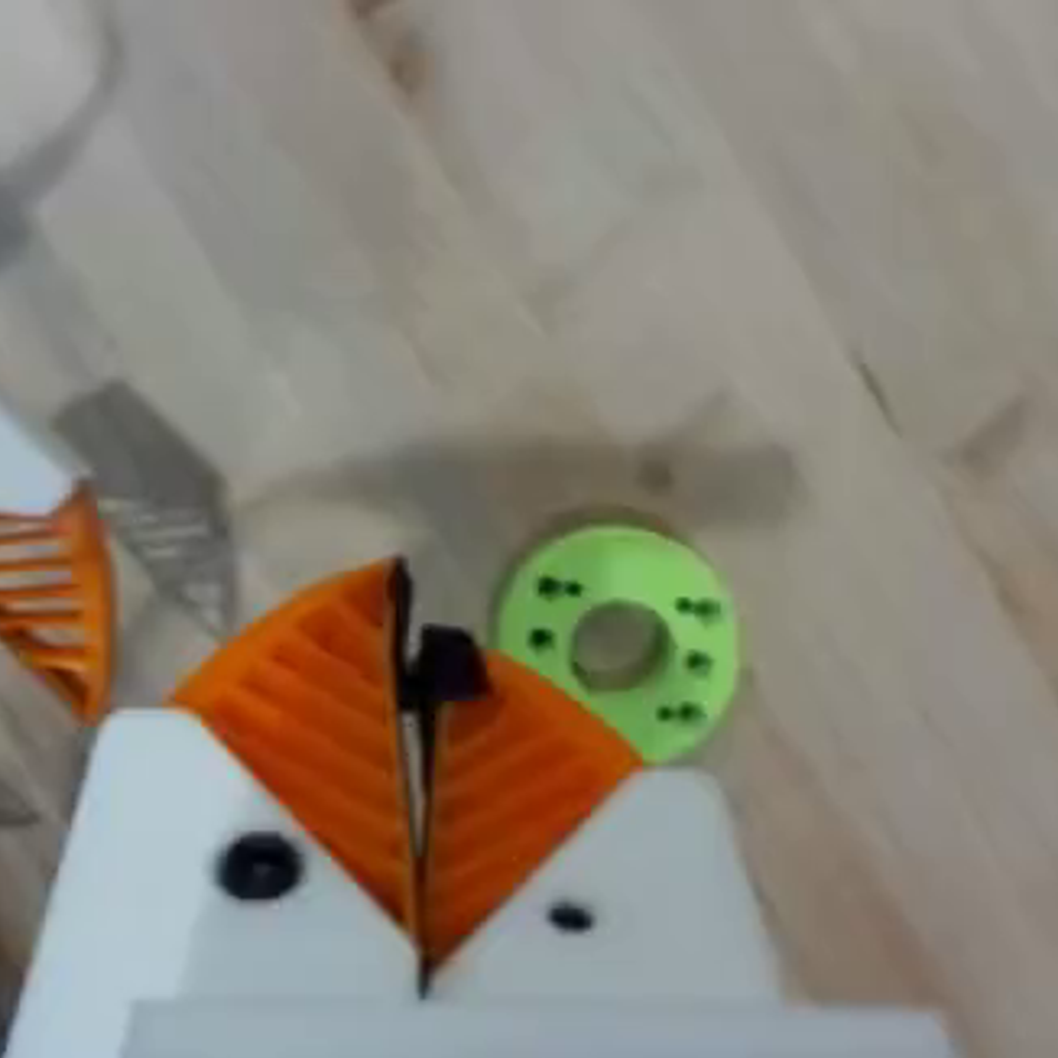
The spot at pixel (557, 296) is 0.000 meters above the table.
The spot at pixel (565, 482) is 0.000 meters above the table.
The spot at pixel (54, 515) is 0.164 meters above the table.
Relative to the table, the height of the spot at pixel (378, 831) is 0.321 meters.
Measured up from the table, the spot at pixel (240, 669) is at 0.298 meters.
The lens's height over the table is 0.440 meters.
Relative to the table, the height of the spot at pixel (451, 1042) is 0.355 meters.
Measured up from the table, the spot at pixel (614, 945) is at 0.334 meters.
